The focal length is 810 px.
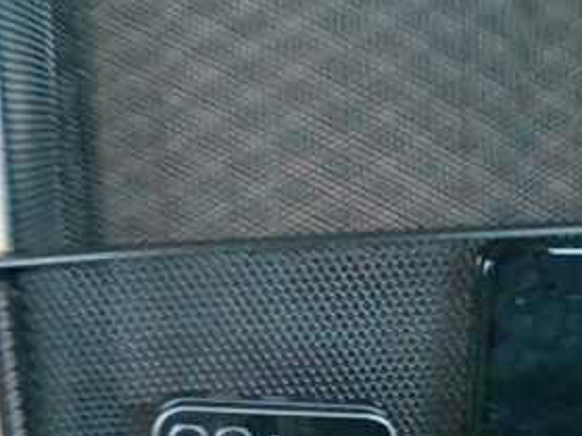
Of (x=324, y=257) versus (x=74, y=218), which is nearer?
(x=324, y=257)

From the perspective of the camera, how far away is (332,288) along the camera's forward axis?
0.778 ft

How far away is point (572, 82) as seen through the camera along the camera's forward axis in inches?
14.60

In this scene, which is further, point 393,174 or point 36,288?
point 393,174

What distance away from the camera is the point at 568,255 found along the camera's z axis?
0.234 metres

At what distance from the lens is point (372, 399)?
0.242 m

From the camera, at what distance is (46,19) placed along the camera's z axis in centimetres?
28.8

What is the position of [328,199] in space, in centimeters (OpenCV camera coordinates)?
(1.6, -0.8, 36.9)

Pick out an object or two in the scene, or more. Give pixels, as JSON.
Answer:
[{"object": "mesh basket", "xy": [15, 426]}]

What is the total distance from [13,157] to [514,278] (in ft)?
0.489

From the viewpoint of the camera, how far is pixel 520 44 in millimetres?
367

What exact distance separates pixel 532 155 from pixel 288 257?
0.181 m

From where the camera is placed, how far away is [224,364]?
0.239 meters

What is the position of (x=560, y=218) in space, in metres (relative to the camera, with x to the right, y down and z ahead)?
(0.121, 0.001, 0.379)

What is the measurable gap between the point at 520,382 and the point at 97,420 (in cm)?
12.7

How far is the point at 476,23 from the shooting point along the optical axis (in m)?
0.365

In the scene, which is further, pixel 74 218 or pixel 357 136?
pixel 357 136

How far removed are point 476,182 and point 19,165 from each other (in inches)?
8.28
